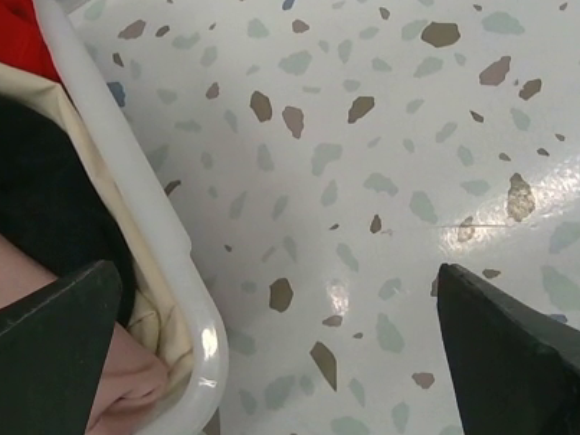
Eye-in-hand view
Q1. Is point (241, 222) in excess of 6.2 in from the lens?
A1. yes

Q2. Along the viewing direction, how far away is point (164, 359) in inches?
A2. 9.9

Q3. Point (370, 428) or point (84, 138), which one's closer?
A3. point (84, 138)

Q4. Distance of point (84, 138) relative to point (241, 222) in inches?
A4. 4.5

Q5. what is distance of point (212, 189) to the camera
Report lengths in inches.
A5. 13.4

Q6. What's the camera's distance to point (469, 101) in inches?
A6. 11.9

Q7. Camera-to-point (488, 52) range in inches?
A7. 11.9

